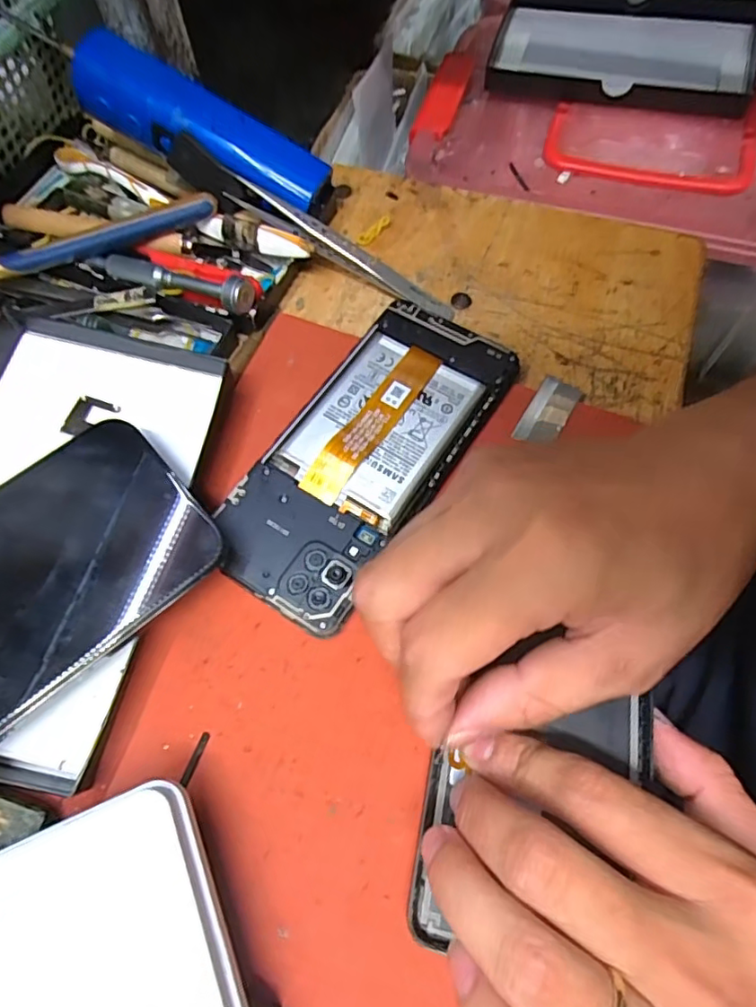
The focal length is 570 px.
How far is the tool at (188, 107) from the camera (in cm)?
29.3
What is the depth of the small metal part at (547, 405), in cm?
26.8
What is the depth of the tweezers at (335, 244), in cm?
29.6
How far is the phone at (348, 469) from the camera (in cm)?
25.4
